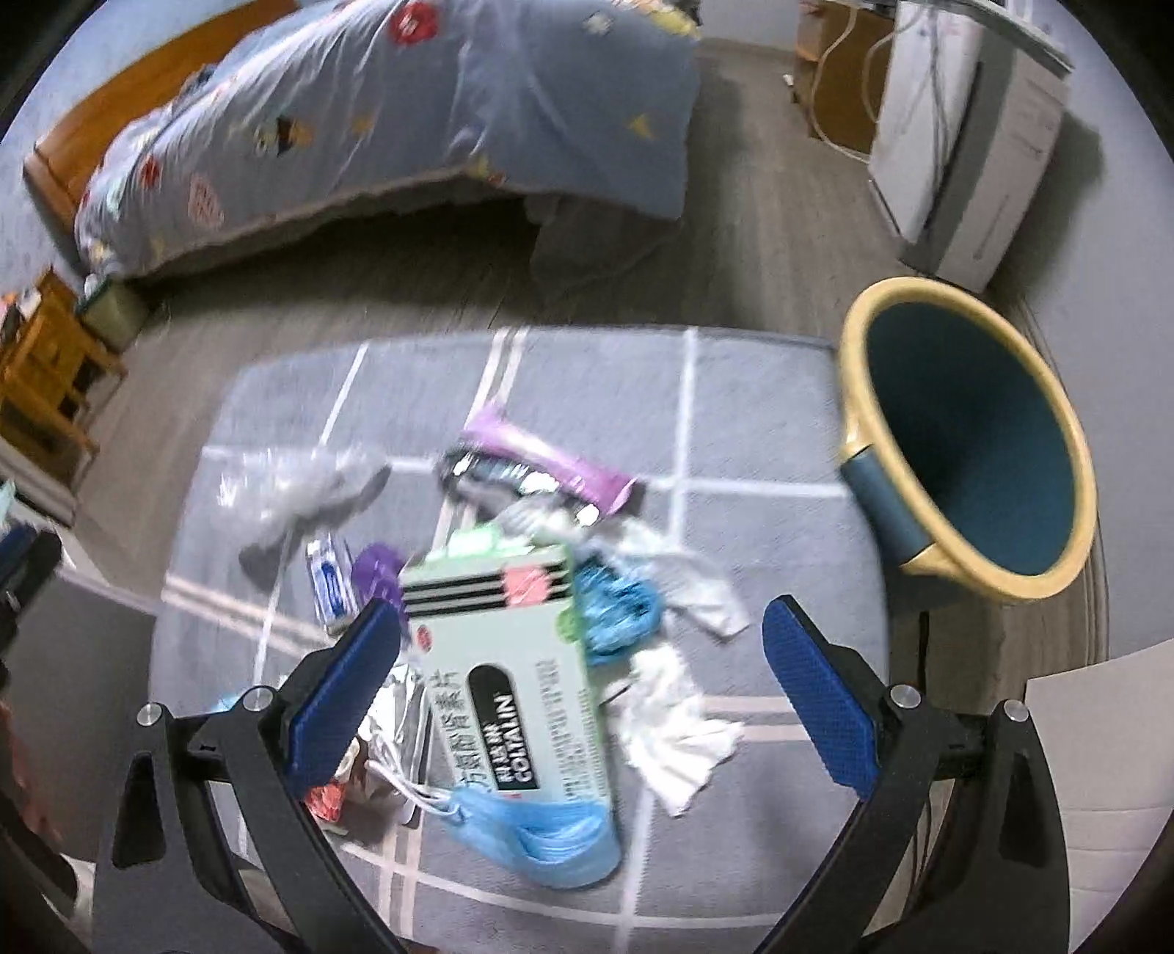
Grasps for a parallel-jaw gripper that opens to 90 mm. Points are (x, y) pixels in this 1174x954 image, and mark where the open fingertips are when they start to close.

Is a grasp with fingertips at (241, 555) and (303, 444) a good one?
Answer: Yes

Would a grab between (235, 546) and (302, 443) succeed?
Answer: Yes

